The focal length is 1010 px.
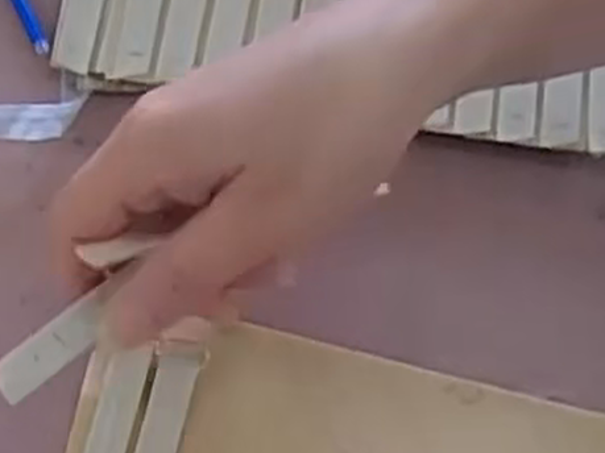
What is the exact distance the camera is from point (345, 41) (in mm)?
291

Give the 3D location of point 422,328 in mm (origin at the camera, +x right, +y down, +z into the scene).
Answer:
(40, 36, 361)

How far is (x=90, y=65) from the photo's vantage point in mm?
377

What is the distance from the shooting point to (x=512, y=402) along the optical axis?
35.7cm

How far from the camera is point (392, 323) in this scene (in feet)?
1.178

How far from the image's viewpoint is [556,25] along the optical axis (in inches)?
12.39

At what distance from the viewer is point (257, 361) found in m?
0.343

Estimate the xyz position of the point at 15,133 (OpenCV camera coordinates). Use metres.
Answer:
(-0.104, -0.034, 0.360)

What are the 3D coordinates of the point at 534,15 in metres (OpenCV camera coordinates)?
(0.060, -0.056, 0.304)

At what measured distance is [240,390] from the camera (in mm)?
337

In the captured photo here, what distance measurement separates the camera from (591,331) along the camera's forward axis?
0.377 metres

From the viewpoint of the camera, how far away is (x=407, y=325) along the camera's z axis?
14.18 inches
